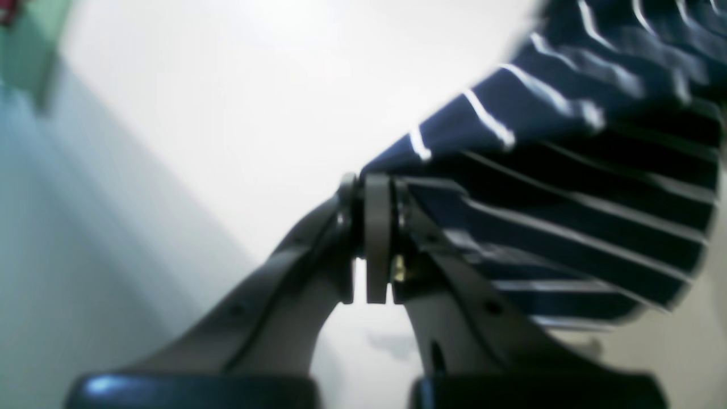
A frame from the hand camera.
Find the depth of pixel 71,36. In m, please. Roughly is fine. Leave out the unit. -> 0.46
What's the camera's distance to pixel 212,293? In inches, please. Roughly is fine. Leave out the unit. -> 15
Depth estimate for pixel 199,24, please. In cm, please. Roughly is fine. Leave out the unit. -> 34
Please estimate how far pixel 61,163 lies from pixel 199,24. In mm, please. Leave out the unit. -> 377
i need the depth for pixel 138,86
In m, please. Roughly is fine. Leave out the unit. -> 0.40
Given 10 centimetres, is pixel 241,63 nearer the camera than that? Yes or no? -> No
